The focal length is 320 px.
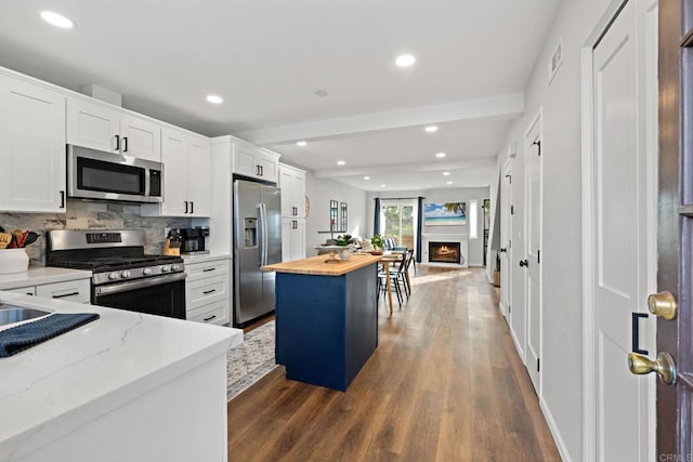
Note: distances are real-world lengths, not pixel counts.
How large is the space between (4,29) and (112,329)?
2405 mm

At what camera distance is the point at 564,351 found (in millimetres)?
1737

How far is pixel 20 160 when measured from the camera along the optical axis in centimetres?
229

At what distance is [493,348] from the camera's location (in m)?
3.22

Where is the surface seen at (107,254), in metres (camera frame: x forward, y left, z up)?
(3.08, 2.30, -0.23)

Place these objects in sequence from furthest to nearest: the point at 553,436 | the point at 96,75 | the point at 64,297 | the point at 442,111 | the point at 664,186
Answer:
1. the point at 442,111
2. the point at 96,75
3. the point at 64,297
4. the point at 553,436
5. the point at 664,186

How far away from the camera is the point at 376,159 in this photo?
19.6ft

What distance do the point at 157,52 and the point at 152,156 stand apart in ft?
3.91

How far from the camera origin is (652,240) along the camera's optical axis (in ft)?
3.05

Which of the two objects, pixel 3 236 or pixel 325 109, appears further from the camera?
pixel 325 109

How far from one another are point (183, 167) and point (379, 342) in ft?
9.50

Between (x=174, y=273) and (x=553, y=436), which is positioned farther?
(x=174, y=273)

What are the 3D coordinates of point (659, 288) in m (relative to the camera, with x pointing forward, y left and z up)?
(0.66, -0.65, -0.12)

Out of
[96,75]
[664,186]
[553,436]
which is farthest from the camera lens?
[96,75]

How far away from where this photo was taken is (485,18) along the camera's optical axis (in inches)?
78.0

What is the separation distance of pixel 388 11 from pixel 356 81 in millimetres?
929

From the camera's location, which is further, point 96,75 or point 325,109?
point 325,109

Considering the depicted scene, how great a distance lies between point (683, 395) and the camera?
0.58 meters

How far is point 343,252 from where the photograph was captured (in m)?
2.90

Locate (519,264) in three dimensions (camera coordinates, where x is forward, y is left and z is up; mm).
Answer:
(3154, -1705, -331)

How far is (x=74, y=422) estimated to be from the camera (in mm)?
569

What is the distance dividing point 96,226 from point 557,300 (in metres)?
3.86

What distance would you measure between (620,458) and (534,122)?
218cm
